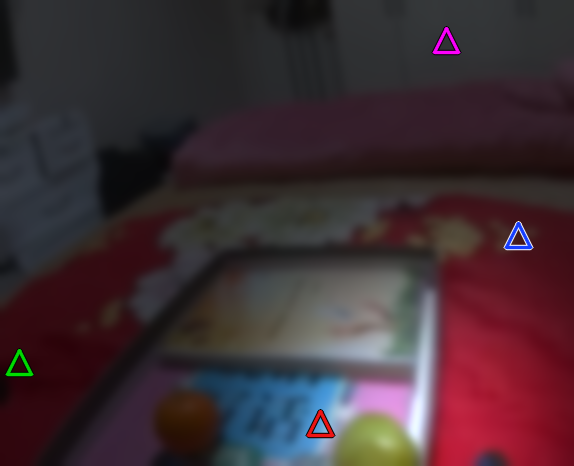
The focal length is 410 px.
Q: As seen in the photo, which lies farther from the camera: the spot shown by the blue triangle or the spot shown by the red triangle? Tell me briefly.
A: That's the spot shown by the blue triangle.
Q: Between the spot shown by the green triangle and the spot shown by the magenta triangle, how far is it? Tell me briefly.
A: Approximately 264.5 centimetres.
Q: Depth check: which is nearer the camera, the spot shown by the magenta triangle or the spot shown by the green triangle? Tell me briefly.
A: The spot shown by the green triangle is nearer the lens.
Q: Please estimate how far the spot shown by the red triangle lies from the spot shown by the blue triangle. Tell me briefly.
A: ~29.7 centimetres
